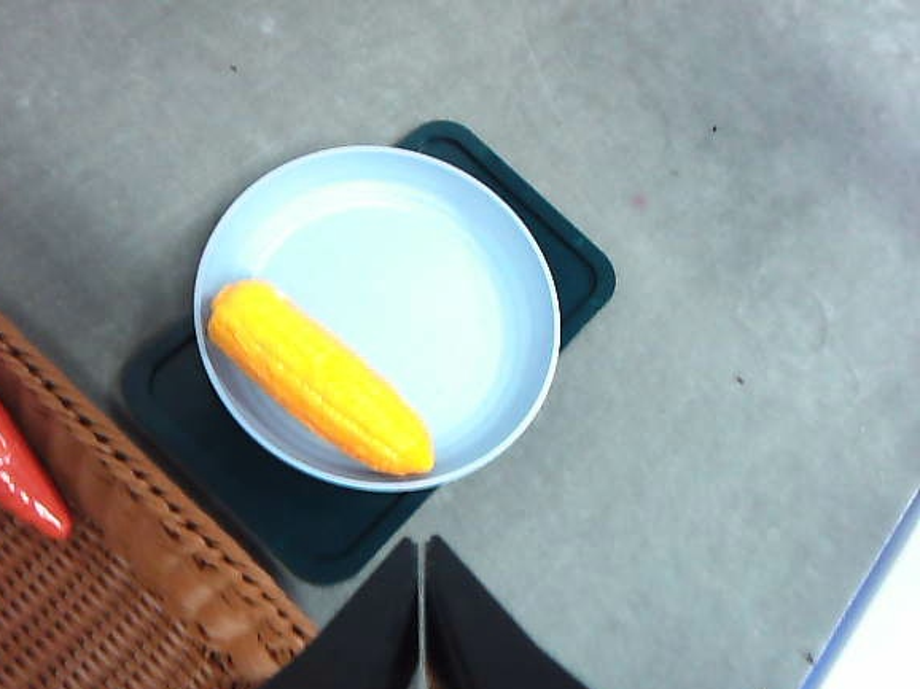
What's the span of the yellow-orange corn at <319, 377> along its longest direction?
14.1 cm end to end.
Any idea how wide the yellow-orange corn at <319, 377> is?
I'd put it at 4.4 cm.
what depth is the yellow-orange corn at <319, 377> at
Around 36.1 cm.
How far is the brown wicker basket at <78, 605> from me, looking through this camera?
Close to 34.1 cm.
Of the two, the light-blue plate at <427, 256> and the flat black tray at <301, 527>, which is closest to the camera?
The flat black tray, I think.
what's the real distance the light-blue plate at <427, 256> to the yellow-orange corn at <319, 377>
About 12.1 cm.
